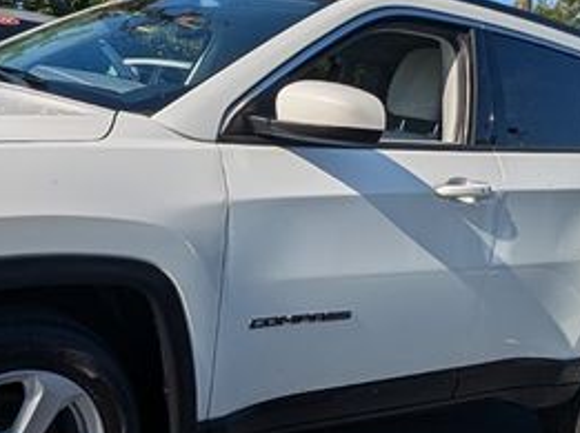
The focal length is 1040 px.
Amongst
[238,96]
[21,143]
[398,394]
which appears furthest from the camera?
[398,394]

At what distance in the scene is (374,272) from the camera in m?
3.27

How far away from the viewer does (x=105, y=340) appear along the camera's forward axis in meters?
2.79

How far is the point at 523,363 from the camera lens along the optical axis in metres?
4.01

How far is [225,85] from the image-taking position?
9.77 feet

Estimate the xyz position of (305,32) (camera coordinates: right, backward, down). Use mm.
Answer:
(44, -3243, -570)

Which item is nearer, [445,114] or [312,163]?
[312,163]

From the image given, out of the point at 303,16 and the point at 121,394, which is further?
the point at 303,16

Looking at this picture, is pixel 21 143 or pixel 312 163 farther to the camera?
pixel 312 163

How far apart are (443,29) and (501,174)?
549 millimetres

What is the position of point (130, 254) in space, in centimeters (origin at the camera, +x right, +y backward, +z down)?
(-41, -261, 10)

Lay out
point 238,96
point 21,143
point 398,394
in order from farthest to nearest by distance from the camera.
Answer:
point 398,394
point 238,96
point 21,143

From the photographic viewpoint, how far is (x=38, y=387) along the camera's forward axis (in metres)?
2.56

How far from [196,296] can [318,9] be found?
3.64ft

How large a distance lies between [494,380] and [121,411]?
5.49ft

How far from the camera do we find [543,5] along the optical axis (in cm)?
3974

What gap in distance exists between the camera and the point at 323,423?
10.9 feet

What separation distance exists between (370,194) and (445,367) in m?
0.77

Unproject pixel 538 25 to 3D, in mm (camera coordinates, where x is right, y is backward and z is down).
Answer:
(967, -4293, -756)

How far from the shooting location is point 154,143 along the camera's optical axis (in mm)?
2740

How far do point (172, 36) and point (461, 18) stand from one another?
3.53ft

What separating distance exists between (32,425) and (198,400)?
50cm

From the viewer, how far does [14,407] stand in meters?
2.60
